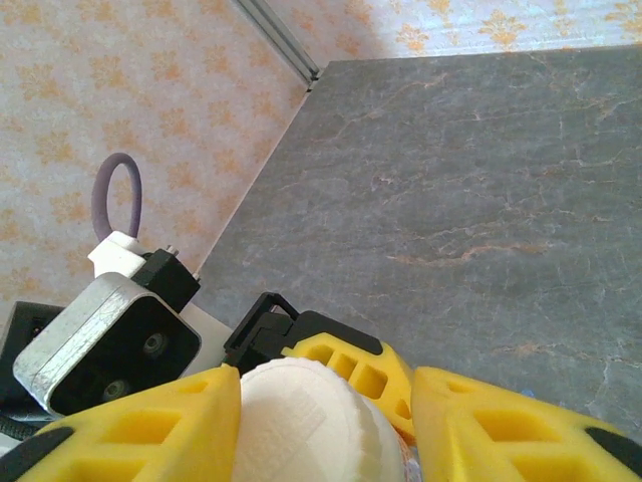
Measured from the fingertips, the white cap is 1.2 centimeters away.
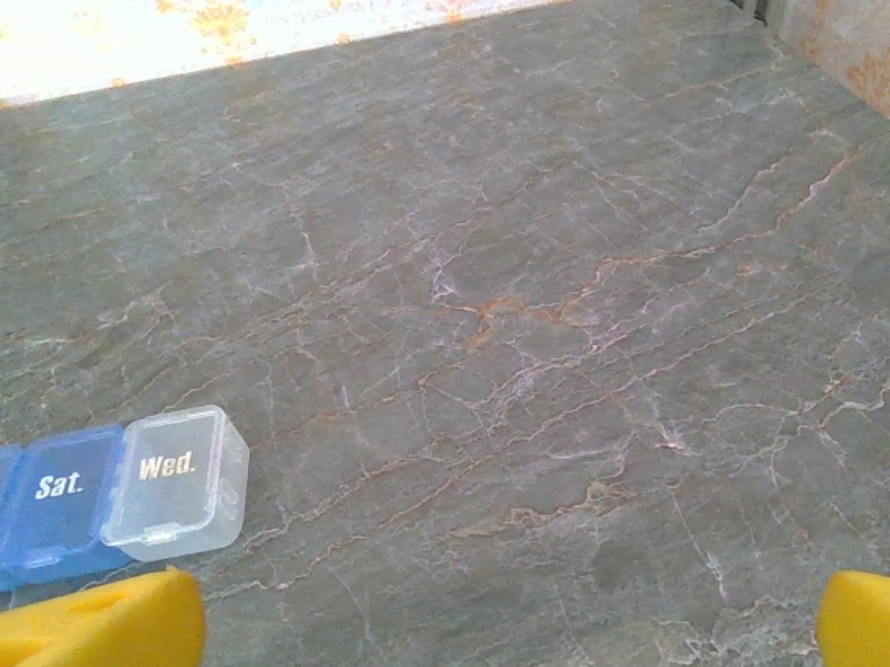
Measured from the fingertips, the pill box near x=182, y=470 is 11.4 centimeters away.
